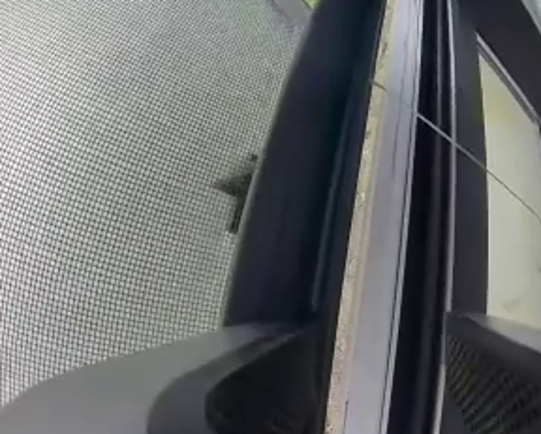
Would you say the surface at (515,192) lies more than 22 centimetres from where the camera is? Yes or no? yes
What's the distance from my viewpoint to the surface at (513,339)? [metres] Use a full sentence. The surface at (513,339) is at a depth of 0.053 metres.
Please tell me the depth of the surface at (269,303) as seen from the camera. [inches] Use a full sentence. From where the picture was taken, the surface at (269,303) is about 4.0 inches away.
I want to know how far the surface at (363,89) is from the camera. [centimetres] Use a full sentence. The distance between the lens and the surface at (363,89) is 11.3 centimetres.
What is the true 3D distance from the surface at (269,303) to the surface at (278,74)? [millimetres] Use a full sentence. The surface at (278,74) lies at a distance from the surface at (269,303) of about 492 millimetres.
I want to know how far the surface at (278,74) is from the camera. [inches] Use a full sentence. The range from the camera to the surface at (278,74) is 19.7 inches.
